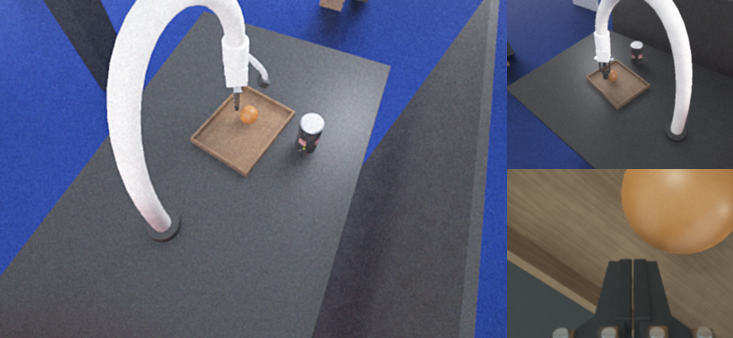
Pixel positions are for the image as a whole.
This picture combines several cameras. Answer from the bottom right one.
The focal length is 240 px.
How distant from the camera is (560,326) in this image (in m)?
0.212

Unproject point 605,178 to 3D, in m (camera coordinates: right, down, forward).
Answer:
(-0.008, -0.044, 0.137)

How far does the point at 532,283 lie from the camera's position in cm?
18.8

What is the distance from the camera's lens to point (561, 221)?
155 millimetres

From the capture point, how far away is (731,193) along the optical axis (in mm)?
85

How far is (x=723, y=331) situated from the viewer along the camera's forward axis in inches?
7.80

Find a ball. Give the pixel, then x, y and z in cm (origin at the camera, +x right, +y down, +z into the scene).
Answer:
(684, 191), at (2.3, -2.2, 8.3)

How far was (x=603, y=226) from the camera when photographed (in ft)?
0.507

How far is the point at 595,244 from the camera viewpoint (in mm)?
162

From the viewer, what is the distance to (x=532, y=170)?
0.138m

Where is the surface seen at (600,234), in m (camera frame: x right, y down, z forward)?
(-0.012, -0.013, 0.158)

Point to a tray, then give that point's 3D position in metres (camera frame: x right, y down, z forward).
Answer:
[580,223], at (-0.025, -0.019, 0.155)
